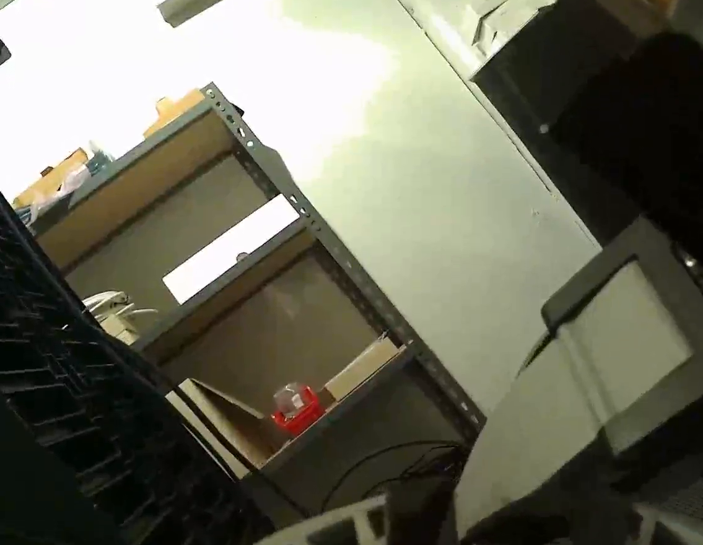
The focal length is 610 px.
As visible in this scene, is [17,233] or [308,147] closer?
[17,233]

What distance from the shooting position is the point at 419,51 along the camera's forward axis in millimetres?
1828

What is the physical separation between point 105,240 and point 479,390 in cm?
107.6

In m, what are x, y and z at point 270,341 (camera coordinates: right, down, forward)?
(-0.221, 0.181, 1.677)

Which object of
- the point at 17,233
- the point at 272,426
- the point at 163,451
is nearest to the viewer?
the point at 163,451

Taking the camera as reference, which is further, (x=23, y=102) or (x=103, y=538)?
(x=23, y=102)

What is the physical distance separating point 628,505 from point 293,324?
5.286 feet

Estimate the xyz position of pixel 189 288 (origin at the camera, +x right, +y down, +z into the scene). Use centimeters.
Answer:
(-36.5, 3.4, 143.5)

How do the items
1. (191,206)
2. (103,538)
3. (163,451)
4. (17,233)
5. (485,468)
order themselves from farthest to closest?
(191,206), (17,233), (163,451), (103,538), (485,468)

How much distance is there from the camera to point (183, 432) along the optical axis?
0.66m

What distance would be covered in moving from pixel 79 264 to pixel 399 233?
84.0 centimetres

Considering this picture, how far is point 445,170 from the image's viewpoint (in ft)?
5.80

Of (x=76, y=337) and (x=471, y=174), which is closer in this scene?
(x=76, y=337)

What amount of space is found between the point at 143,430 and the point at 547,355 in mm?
548

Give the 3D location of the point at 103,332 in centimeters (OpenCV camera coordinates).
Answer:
(-25.4, 5.9, 65.2)

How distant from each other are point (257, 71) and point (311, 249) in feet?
1.76

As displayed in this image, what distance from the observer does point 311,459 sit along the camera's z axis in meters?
1.60

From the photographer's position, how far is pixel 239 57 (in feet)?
5.91

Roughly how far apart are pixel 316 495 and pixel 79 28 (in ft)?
4.77

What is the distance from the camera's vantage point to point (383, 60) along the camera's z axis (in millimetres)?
1818

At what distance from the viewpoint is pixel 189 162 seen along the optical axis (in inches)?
64.20

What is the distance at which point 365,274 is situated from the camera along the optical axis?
4.682 ft

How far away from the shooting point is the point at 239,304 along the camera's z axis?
1.68 m
